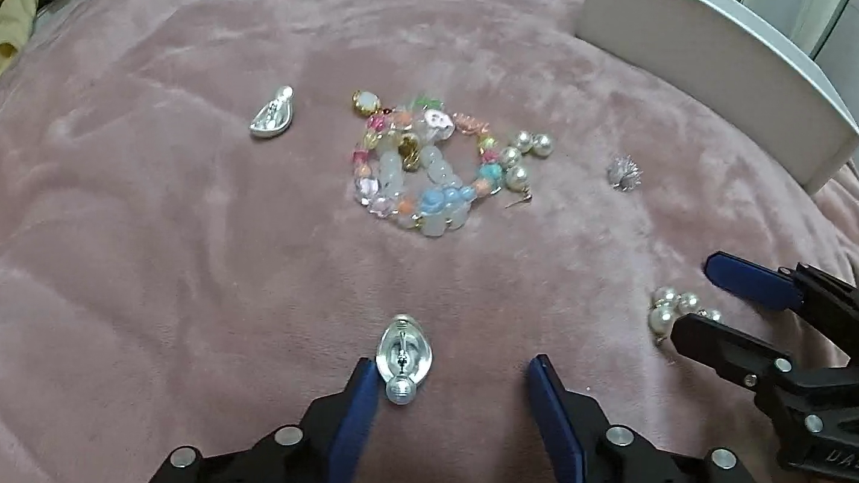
Which way should I slide the crop box to centre the white box @ (703, 38), left or right?
A. left B. right
B.
Is it false that the white box @ (703, 38) sits right of the photo's centre?
A. no B. yes
A.
